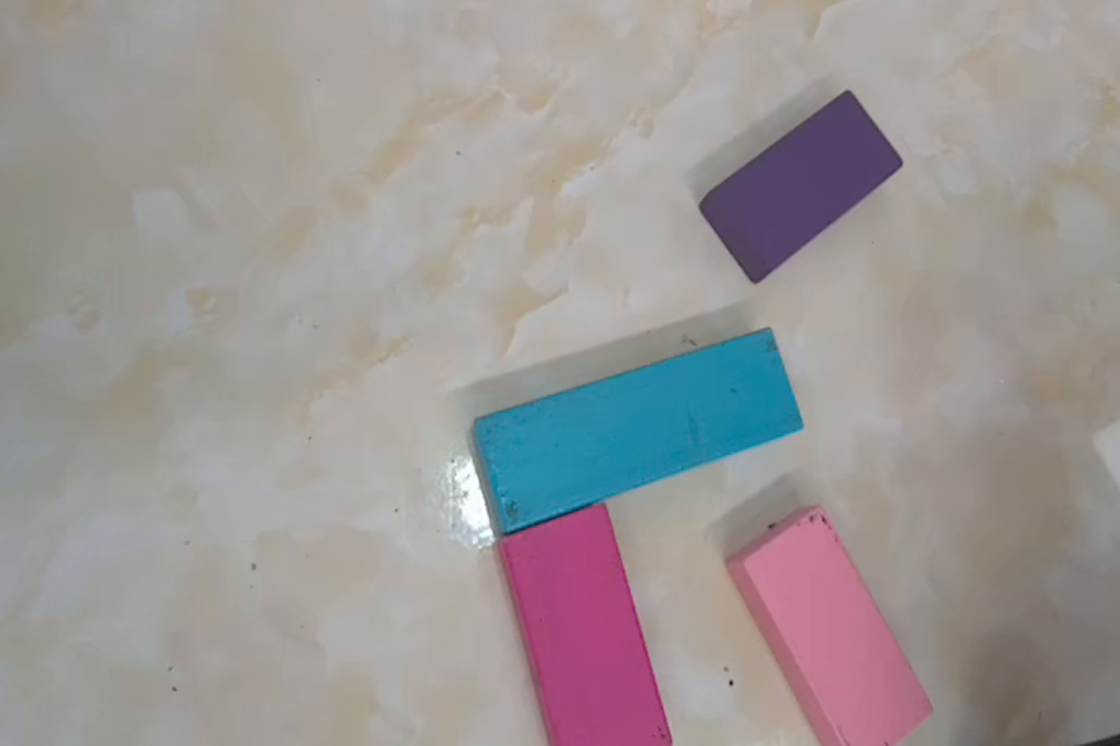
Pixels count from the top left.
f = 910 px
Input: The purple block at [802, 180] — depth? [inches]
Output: Approximately 11.0 inches.
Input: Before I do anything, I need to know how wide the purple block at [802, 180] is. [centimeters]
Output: Around 2.9 centimeters, I'd say.
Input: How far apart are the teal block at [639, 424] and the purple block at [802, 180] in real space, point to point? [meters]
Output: About 0.089 meters apart.
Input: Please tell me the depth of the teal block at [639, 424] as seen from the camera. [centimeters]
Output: Somewhere near 24.9 centimeters.
